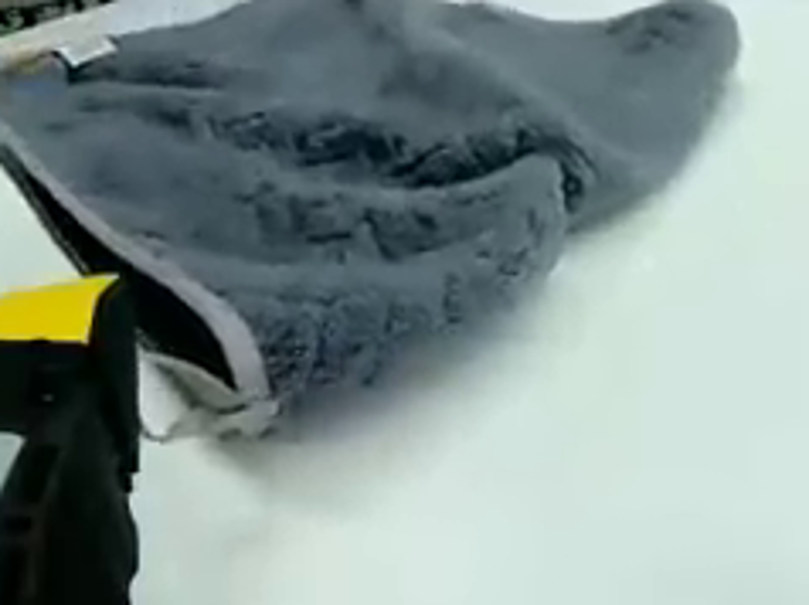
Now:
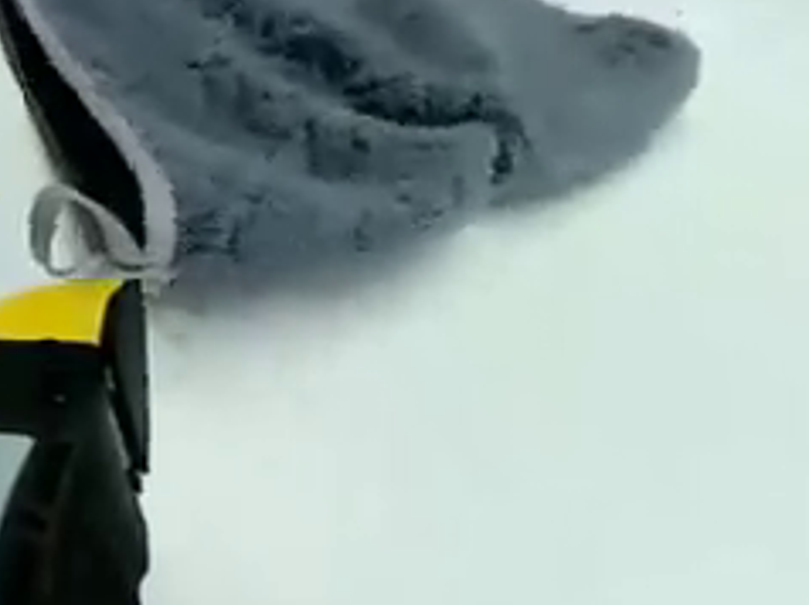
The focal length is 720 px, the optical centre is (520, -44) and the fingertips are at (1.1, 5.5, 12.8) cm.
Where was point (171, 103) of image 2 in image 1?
[229, 244]
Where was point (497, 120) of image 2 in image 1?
[550, 147]
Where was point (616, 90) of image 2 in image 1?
[657, 76]
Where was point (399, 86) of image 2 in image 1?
[444, 151]
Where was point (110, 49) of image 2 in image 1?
[158, 215]
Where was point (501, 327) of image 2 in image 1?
[615, 351]
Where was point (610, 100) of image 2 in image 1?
[654, 88]
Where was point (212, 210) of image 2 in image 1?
[290, 327]
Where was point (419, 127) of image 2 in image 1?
[476, 179]
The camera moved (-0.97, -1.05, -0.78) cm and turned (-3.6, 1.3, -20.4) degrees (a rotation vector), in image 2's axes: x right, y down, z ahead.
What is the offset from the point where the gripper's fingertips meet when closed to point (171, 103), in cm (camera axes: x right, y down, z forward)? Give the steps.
Same point in image 1: (229, 244)
Lens distortion: too large to triangulate
Depth: about 23.6 cm
Right of the camera: about -12.7 cm
Down from the camera: about 5.4 cm
From the fingertips = (right, down, depth) - fingertips = (-12.7, 5.4, 23.6) - (1.1, 5.5, 12.8) = (-13.8, -0.1, 10.8) cm
Would the fingertips close on that exact spot? no
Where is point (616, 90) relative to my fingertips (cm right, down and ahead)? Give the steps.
Same point in image 1: (657, 76)
Lens distortion: too large to triangulate
Depth: about 33.3 cm
Right of the camera = (x - centre x) * depth / focal length = (616 - 520) * 33.3 / 720 = 4.4 cm
Down from the camera = (y - centre y) * depth / focal length = (90 - (-44)) * 33.3 / 720 = 6.2 cm
From the fingertips = (right, down, depth) - fingertips = (4.4, 6.2, 33.3) - (1.1, 5.5, 12.8) = (3.3, 0.7, 20.5) cm
Would the fingertips close on that exact spot? no
